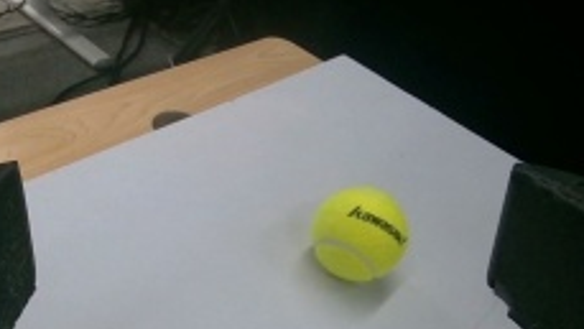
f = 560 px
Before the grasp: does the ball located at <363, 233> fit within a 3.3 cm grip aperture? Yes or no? No.
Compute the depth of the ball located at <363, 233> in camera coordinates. ~362 mm.
